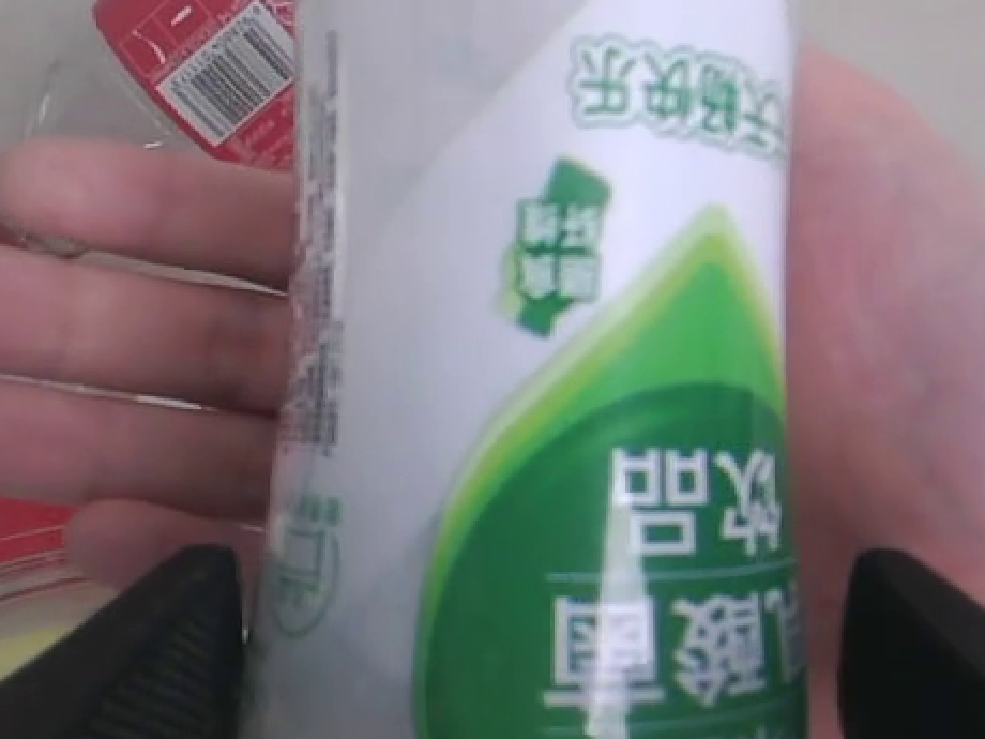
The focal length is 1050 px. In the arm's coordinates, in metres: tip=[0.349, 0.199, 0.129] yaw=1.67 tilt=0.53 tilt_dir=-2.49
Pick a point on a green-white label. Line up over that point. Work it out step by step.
Green-white label: at (566, 397)
Where the gripper would land: (554, 627)
Gap right in the picture: about 0.009 m
Gap up in the picture: about 0.025 m
Picture right, in the arm's axes = (cos(yaw), sin(yaw)) = (cos(1.67), sin(1.67)) = (-0.099, 0.995)
Picture up, in the arm's axes = (-sin(yaw), cos(yaw)) = (-0.995, -0.099)
Move = gap right * picture right + gap up * picture up = 0.009 * (-0.099, 0.995) + 0.025 * (-0.995, -0.099) = (-0.026, 0.006) m
New position = tip + move = (0.349, 0.199) + (-0.026, 0.006) = (0.323, 0.205) m
Distance to move = sqrt((-0.026)^2 + 0.006^2) = 0.027 m
Lined up already (within 0.02 m)? 0.027 >= 0.02, so no
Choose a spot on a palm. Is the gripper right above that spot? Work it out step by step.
Palm: at (951, 352)
Where the gripper would land: (554, 627)
Gap right in the picture: about 0.045 m
Gap up in the picture: about 0.034 m
Picture right, in the arm's axes = (cos(yaw), sin(yaw)) = (cos(1.67), sin(1.67)) = (-0.099, 0.995)
Picture up, in the arm's axes = (-sin(yaw), cos(yaw)) = (-0.995, -0.099)
Move = gap right * picture right + gap up * picture up = 0.045 * (-0.099, 0.995) + 0.034 * (-0.995, -0.099) = (-0.038, 0.041) m
New position = tip + move = (0.349, 0.199) + (-0.038, 0.041) = (0.311, 0.240) m
Distance to move = sqrt((-0.038)^2 + 0.041^2) = 0.056 m
Lined up (within 0.02 m)? 0.056 >= 0.02, so no
